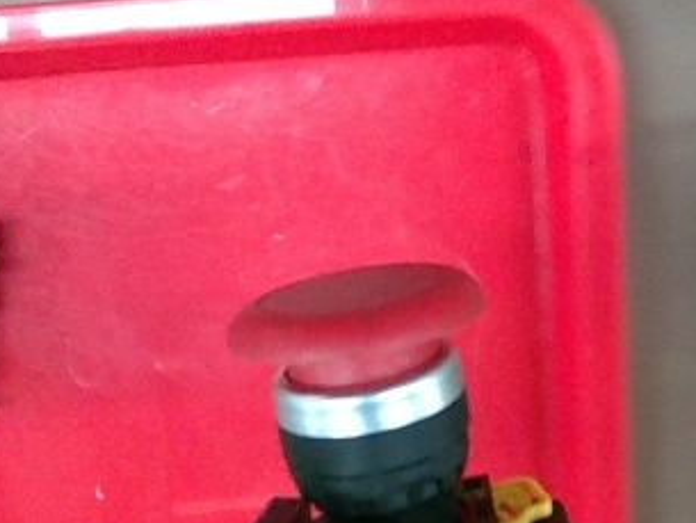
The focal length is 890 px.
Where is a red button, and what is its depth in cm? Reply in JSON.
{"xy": [359, 318], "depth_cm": 12.7}
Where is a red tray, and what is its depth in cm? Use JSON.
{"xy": [190, 147], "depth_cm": 30.6}
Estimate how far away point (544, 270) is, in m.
0.312
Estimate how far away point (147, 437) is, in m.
0.341
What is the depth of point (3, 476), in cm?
34.8
